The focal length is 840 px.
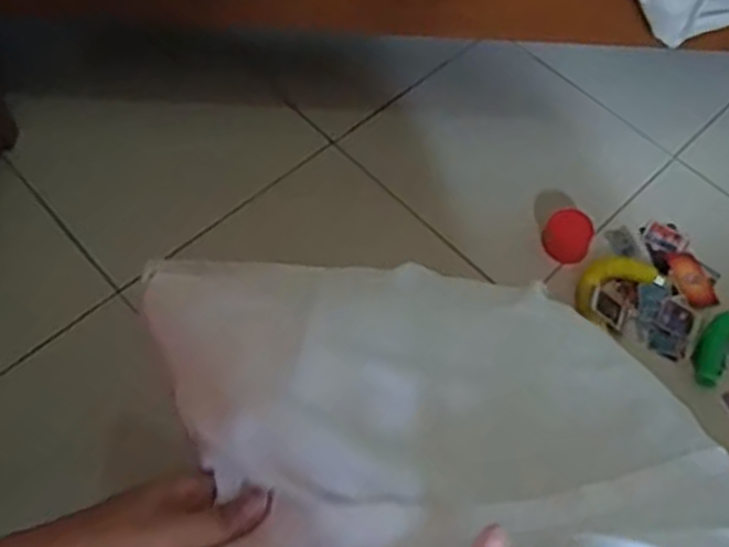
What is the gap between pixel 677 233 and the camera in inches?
51.31

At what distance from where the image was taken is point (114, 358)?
1217 mm

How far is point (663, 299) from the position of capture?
123.9 centimetres

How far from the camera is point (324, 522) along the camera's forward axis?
0.439 metres

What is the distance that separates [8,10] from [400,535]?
1105mm

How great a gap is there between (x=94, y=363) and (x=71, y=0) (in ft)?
1.746

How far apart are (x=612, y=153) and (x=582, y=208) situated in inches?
5.01

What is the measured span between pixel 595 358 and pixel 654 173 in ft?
2.941

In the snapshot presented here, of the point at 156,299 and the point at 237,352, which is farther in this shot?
the point at 156,299

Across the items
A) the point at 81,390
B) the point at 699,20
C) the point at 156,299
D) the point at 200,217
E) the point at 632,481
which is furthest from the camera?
the point at 200,217

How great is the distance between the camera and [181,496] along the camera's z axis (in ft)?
1.532

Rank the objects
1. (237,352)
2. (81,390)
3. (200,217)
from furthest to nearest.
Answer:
(200,217), (81,390), (237,352)

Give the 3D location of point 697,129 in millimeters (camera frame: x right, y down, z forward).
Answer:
(582, -250, 1418)

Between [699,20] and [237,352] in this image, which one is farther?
[699,20]

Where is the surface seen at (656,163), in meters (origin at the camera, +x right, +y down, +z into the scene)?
(0.492, -0.185, 1.378)

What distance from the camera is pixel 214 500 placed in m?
0.482

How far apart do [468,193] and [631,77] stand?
39.0 cm

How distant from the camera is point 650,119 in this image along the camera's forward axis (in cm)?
141.4

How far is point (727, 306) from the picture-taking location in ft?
4.075

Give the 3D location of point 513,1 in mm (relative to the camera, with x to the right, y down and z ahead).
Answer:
(212, -386, 1142)

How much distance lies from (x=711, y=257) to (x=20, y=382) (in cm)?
102.0

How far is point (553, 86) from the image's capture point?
139.7cm

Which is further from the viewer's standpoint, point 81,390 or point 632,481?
point 81,390
